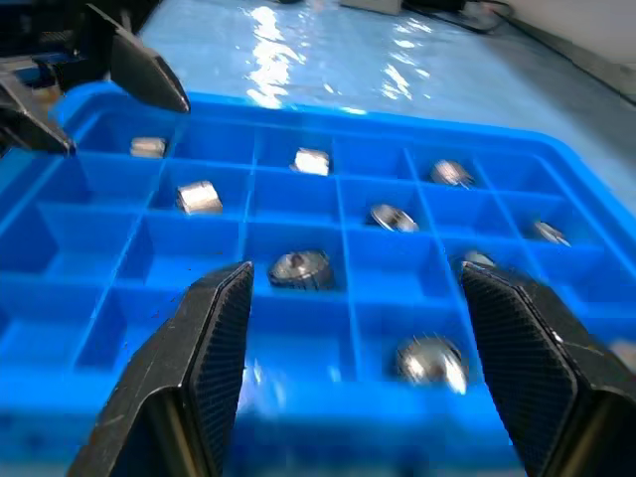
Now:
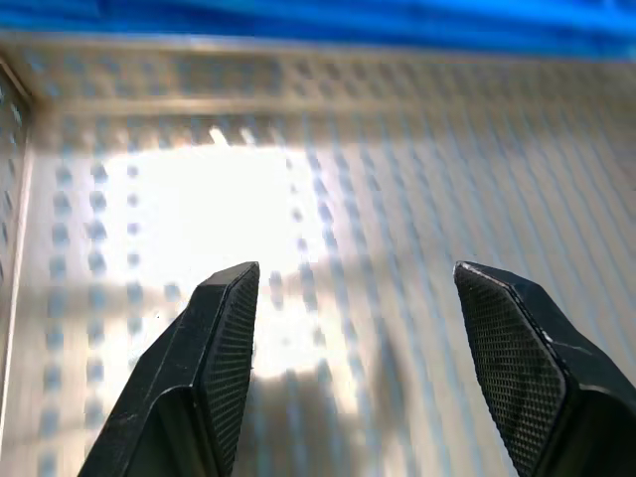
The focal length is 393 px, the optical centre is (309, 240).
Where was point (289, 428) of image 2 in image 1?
out of view
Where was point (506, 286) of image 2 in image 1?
on the gripper
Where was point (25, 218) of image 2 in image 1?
out of view
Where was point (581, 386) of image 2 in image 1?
on the gripper
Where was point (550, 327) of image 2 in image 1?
on the gripper
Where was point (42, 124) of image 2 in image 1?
out of view
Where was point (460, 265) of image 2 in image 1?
on the gripper
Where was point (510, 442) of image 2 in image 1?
on the gripper
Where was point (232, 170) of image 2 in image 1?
out of view
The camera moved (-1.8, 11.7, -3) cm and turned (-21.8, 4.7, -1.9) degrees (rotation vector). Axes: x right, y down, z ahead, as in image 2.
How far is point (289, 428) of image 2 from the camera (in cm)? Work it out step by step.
Same point in image 1: out of view, so can't triangulate
Depth by eye ≈ 14.6 cm
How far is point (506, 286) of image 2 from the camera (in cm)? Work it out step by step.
Same point in image 1: it moves with the camera, so can't triangulate
Depth by eye ≈ 7.8 cm
